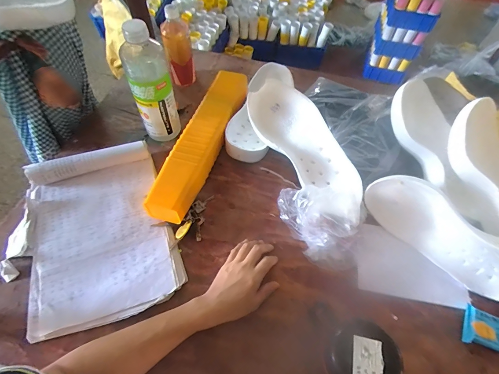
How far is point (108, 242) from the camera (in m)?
0.47
